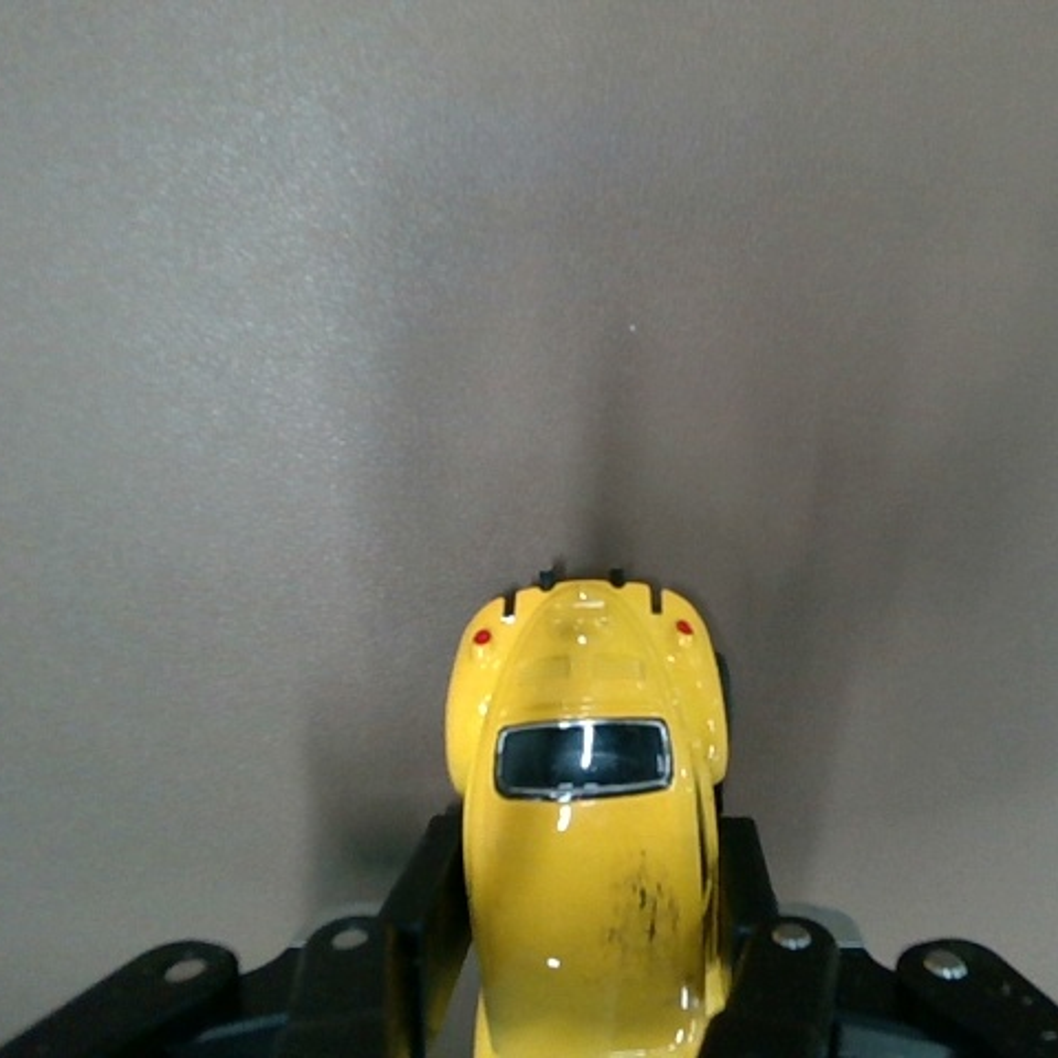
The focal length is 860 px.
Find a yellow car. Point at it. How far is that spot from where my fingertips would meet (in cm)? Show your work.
Where the fingertips would meet: pixel (592, 861), depth: about 16.4 cm
Yellow car: pixel (587, 721), depth: about 12.2 cm
Ahead = object depth - fingertip depth = 12.2 - 16.4 = -4.2 cm
Right of the fingertips: about 0.2 cm
Down from the fingertips: about -3.6 cm
Straight-line distance = sqrt(ahead^2 + right^2 + down^2) = sqrt((-4.2)^2 + 0.2^2 + (-3.6)^2) = 5.5 cm
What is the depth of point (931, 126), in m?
0.142
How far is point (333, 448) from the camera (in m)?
0.141
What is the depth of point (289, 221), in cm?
13.3
